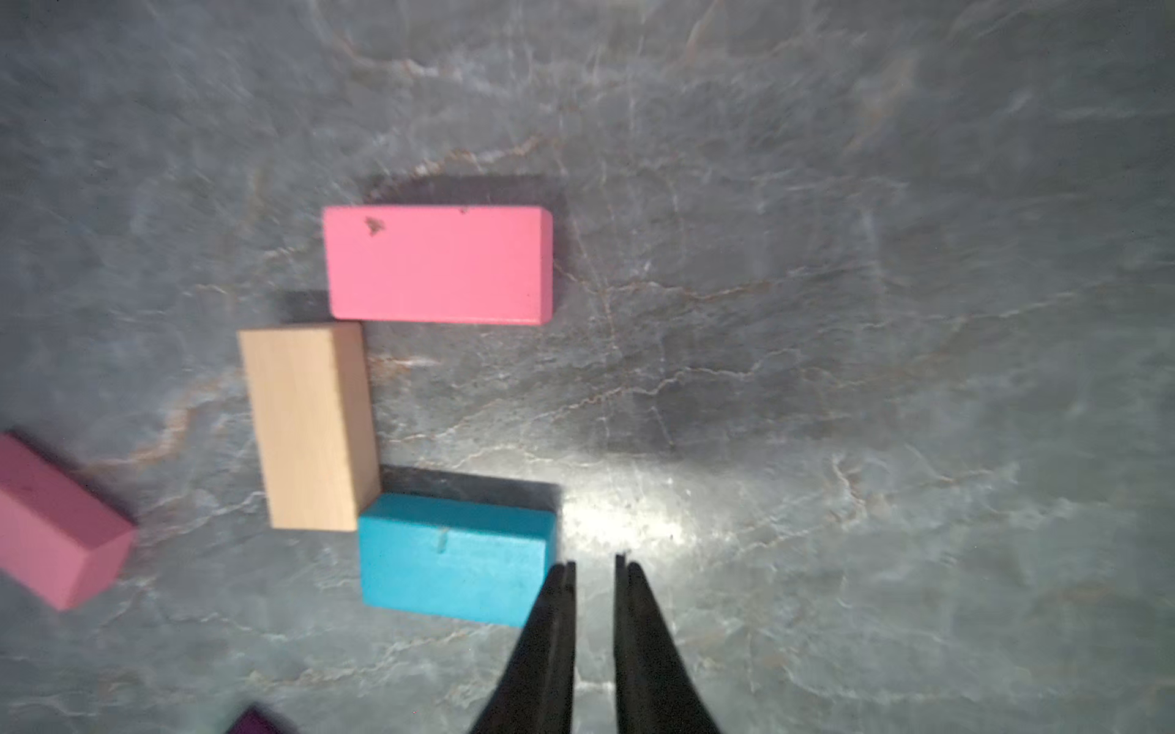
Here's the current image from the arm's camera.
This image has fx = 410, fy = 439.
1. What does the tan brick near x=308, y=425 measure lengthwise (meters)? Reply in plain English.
My estimate is 0.059m.
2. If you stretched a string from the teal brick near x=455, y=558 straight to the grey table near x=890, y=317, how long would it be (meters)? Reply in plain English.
About 0.142m, straight-line.
